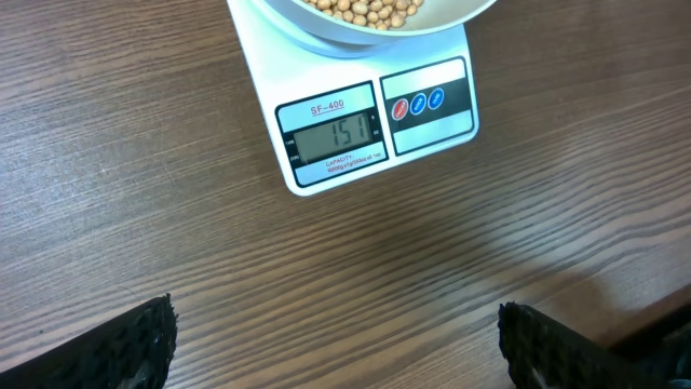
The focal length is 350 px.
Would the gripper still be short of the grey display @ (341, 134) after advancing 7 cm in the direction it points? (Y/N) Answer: Y.
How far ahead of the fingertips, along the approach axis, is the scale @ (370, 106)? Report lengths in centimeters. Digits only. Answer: 17
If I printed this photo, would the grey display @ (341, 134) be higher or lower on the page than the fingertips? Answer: Higher.
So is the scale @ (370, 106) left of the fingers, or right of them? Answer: right
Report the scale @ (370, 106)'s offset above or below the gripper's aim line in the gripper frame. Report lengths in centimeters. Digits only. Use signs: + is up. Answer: 2
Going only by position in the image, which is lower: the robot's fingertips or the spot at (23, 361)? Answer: The spot at (23, 361).
